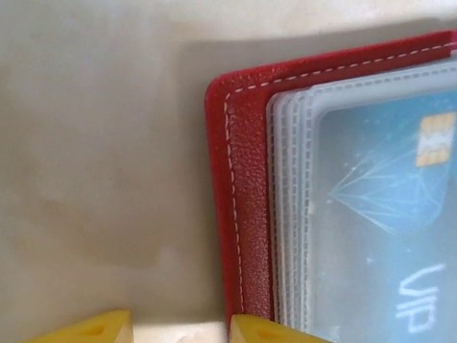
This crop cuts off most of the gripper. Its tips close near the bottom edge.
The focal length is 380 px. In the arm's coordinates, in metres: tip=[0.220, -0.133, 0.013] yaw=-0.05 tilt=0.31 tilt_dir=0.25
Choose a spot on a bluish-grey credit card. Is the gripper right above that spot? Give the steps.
Bluish-grey credit card: pixel (401, 232)
Where the gripper would land: (178, 321)
Offset right in the image ~ 0.050 m
Offset up in the image ~ 0.026 m
Image right, in the arm's axes = (cos(yaw), sin(yaw)) = (cos(-0.05), sin(-0.05)) = (0.999, -0.050)
Image up, in the arm's axes = (-sin(yaw), cos(yaw)) = (0.050, 0.999)
Move = offset right * image right + offset up * image up = 0.050 * (0.999, -0.050) + 0.026 * (0.050, 0.999) = (0.051, 0.023) m
Goal = tip + move = (0.220, -0.133) + (0.051, 0.023) = (0.271, -0.110) m
Length of the move = sqrt(0.051**2 + 0.023**2) = 0.056 m
Lined up (within 0.02 m)? 0.056 >= 0.02, so no
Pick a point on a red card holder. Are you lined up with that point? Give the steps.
Red card holder: pixel (237, 98)
Where the gripper would land: (178, 321)
Offset right in the image ~ 0.010 m
Offset up in the image ~ 0.056 m
Image right, in the arm's axes = (cos(yaw), sin(yaw)) = (cos(-0.05), sin(-0.05)) = (0.999, -0.050)
Image up, in the arm's axes = (-sin(yaw), cos(yaw)) = (0.050, 0.999)
Move = offset right * image right + offset up * image up = 0.010 * (0.999, -0.050) + 0.056 * (0.050, 0.999) = (0.013, 0.055) m
Goal = tip + move = (0.220, -0.133) + (0.013, 0.055) = (0.233, -0.078) m
Length of the move = sqrt(0.013**2 + 0.055**2) = 0.057 m
Lined up (within 0.02 m)? 0.057 >= 0.02, so no
